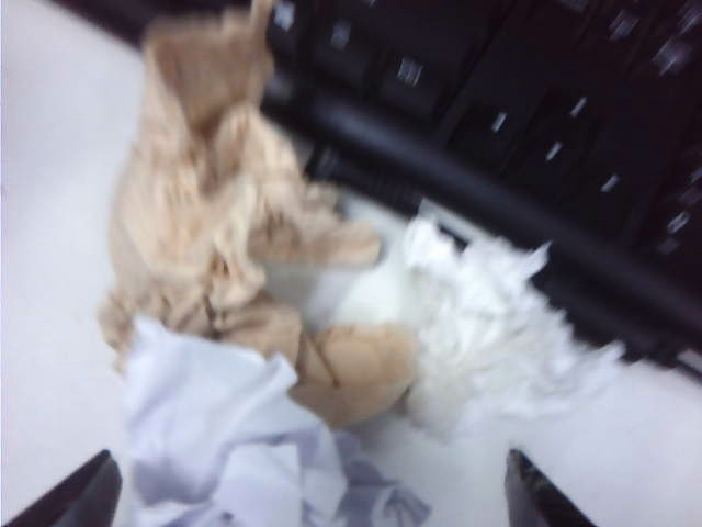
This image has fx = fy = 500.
Prompt: Should you shift left or right to be lined up with the keyboard at (527, 122)?
Response: Right.

Prompt: Tell me the along-axis distance from the gripper's tips to the keyboard at (527, 122).
Response: 95 millimetres.

